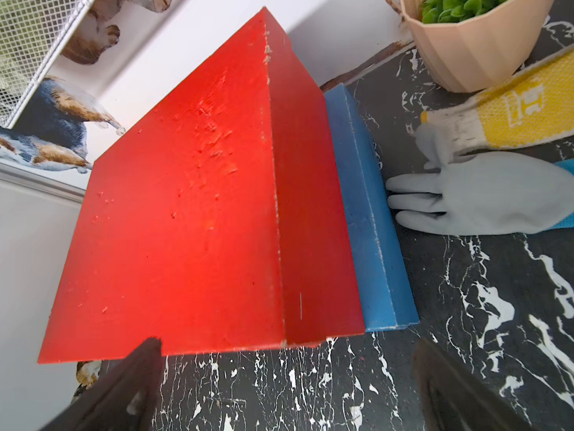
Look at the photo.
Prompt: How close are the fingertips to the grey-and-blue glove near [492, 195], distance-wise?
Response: Looks like 0.277 metres.

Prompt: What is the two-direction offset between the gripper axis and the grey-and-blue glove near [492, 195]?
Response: Move 0.207 metres right and 0.027 metres down.

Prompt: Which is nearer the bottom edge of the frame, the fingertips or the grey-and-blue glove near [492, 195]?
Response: The fingertips are nearer the bottom of the frame than the grey-and-blue glove near [492, 195].

